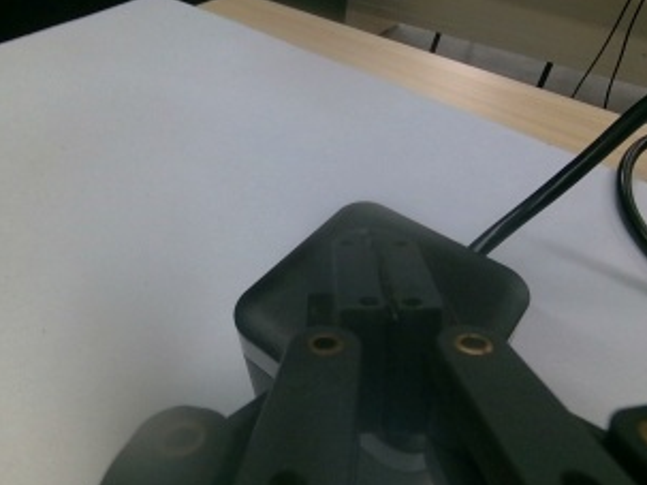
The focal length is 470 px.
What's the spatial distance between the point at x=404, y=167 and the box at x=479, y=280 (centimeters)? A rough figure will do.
~14 centimeters
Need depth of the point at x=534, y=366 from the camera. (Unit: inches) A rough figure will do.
Looks like 7 inches.
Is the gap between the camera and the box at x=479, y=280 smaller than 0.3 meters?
yes
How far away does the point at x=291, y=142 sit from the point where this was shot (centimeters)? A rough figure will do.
Close to 27 centimeters.
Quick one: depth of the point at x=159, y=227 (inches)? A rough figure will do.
Looks like 9 inches.
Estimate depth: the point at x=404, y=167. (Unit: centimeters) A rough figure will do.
It's about 25 centimeters away.
